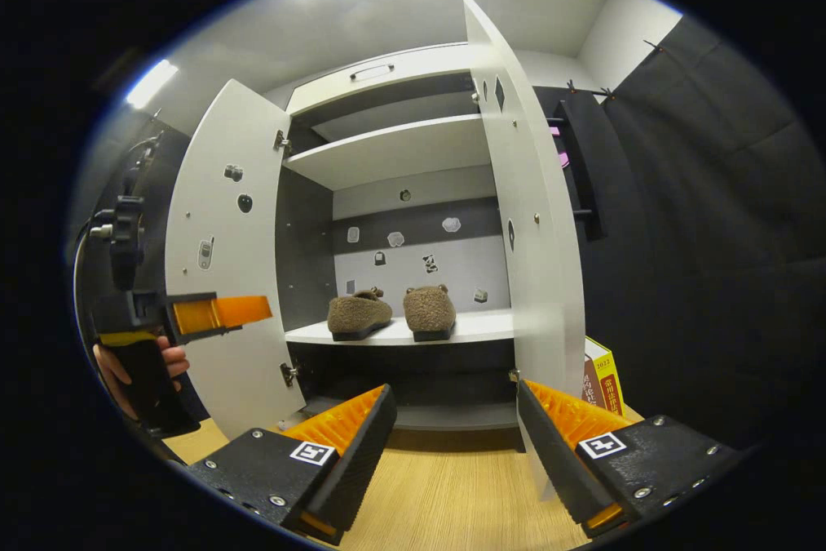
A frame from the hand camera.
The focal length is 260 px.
**Question:** Toward the shoe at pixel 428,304: must the small carton at pixel 602,393 shift left or right in the frame?
A. right
B. left
**Answer:** B.

**Question:** Which vertical direction in the frame gets the small carton at pixel 602,393 over to the shoe?
A. down
B. up
**Answer:** B.

**Question:** Does the shoe have a width below 2.2 inches?
A. No
B. Yes
**Answer:** A.

